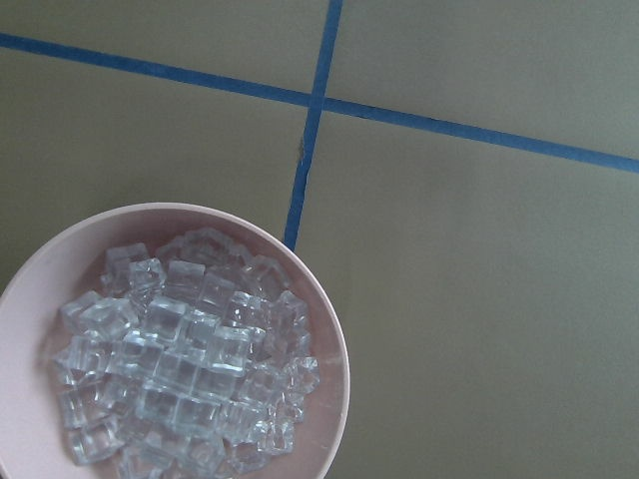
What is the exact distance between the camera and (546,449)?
0.362m

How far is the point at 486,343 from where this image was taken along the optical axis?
0.360 m

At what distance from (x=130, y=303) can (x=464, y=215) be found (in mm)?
248

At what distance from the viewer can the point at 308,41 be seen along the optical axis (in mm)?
352

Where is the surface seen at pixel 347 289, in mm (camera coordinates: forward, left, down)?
(355, -21, 40)

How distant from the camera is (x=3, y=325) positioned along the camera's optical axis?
25.4 cm

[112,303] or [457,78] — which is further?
[457,78]

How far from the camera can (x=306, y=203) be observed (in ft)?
1.157

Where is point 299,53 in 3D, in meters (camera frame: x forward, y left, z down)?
(0.352, 0.017, -0.141)

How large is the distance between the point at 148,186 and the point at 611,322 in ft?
1.231

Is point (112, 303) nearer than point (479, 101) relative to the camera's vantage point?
Yes

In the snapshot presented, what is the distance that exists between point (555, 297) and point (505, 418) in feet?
0.336

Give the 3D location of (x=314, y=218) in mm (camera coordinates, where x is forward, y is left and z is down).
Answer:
(353, 5, -15)

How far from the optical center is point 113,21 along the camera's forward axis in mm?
346

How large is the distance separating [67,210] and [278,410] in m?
0.214

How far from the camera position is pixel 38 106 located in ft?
1.130

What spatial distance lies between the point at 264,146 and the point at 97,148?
12.5 cm

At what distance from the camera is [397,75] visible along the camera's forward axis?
355mm

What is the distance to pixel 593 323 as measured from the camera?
1.191 feet

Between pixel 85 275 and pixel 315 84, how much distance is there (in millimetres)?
212
